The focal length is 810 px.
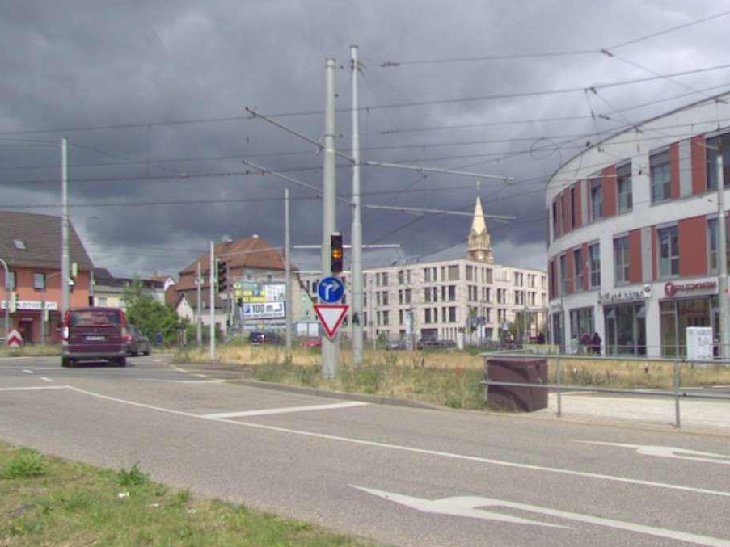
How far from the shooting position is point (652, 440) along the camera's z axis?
31.4 feet

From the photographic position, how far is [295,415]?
503 inches

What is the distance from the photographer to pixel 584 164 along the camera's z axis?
162 ft

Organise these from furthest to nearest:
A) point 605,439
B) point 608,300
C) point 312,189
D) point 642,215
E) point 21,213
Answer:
point 21,213 > point 608,300 > point 642,215 > point 312,189 > point 605,439

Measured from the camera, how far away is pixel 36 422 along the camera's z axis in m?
11.9

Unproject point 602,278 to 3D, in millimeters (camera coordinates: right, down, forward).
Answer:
(14105, 265, 46666)

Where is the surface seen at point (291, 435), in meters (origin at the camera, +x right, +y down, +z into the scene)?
(-0.92, 2.03, 10.46)

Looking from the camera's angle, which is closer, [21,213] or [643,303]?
[643,303]

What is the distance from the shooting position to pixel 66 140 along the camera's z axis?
140 feet

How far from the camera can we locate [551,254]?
187 ft

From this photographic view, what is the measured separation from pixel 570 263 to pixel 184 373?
34.4 metres

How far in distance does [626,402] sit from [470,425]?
384cm

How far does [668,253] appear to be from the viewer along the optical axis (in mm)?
41048

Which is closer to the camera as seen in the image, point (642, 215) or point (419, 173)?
point (419, 173)

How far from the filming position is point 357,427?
36.2 feet

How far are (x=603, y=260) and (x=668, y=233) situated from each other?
5.94m

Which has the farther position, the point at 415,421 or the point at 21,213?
the point at 21,213

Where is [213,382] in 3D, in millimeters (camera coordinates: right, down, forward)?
(-3551, 2548, 19541)

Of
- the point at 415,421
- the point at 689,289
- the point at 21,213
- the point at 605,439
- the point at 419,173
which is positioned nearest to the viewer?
the point at 605,439

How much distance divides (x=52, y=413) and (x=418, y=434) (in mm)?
5948

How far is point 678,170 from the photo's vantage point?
4045 centimetres

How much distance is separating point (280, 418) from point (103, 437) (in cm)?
266

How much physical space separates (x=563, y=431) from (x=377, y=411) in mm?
3630
